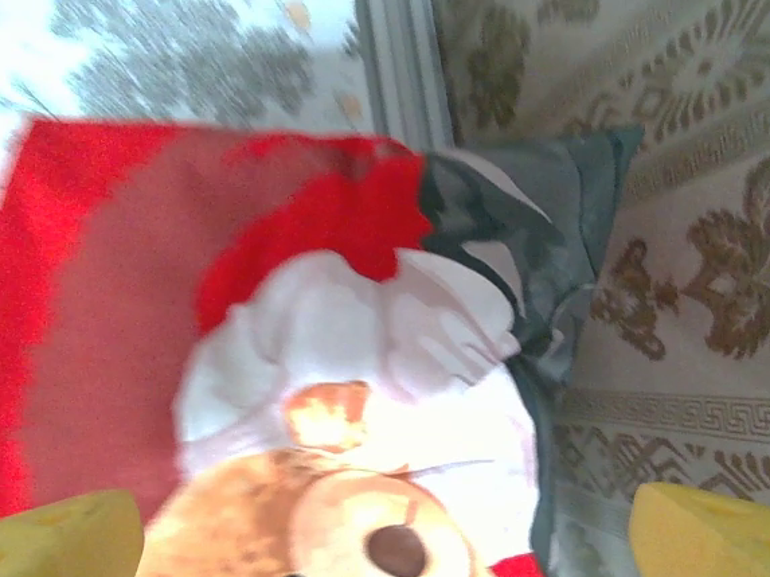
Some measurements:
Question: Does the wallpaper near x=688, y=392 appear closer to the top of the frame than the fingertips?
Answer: Yes.

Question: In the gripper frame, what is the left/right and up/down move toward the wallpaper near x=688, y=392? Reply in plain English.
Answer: Shift 10.8 centimetres to the right and 3.1 centimetres down.

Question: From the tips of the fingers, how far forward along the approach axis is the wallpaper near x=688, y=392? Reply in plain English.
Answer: Around 8.3 centimetres to go.

